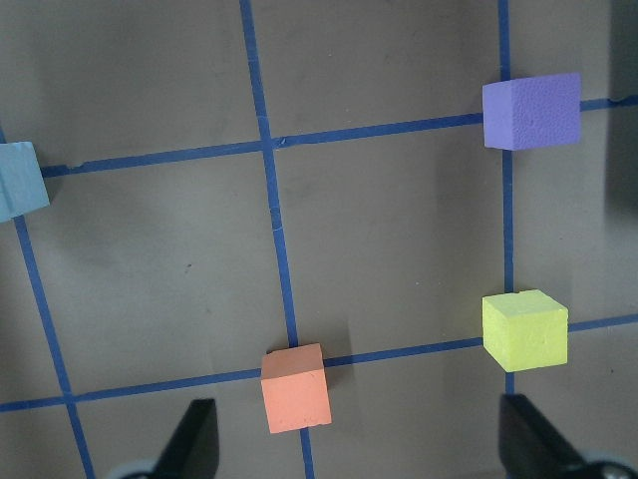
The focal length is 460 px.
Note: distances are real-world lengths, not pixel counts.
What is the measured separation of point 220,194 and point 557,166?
0.340m

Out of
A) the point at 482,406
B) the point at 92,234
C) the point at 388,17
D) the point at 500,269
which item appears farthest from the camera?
the point at 482,406

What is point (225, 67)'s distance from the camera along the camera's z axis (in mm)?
428

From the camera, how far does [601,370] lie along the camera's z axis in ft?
1.738

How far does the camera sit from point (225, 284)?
47.7 centimetres

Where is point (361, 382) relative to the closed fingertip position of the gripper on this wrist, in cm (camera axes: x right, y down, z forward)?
(3.3, 10.0, 35.2)

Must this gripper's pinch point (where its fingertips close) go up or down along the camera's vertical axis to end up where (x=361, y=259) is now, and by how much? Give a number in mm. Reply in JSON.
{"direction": "up", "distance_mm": 37}

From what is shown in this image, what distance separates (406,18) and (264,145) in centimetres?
17.6

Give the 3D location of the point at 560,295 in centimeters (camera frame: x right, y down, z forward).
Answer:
(26.1, 6.1, 50.4)

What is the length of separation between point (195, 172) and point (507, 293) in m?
0.347

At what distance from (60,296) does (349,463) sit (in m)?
0.364

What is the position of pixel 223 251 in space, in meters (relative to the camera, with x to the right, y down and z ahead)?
(-0.098, 0.013, 0.468)

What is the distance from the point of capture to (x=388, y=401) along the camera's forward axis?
52.0 cm

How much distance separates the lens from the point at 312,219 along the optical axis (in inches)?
18.37

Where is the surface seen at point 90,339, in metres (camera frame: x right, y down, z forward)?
(-0.240, 0.104, 0.480)

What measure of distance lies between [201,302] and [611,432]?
504mm

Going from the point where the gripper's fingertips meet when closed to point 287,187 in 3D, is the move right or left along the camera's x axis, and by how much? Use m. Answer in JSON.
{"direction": "left", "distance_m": 0.045}

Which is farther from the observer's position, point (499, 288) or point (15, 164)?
point (499, 288)

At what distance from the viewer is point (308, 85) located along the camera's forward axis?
437mm

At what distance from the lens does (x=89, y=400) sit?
496 mm

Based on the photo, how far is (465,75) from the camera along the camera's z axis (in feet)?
1.457

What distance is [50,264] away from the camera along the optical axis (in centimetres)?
46.0

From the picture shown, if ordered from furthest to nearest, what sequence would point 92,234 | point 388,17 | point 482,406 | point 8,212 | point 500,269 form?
1. point 482,406
2. point 500,269
3. point 92,234
4. point 388,17
5. point 8,212

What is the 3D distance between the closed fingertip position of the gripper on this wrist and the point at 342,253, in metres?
0.320

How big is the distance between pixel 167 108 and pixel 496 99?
0.302 meters

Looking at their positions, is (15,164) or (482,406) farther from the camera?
(482,406)

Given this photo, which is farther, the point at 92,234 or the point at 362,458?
the point at 362,458
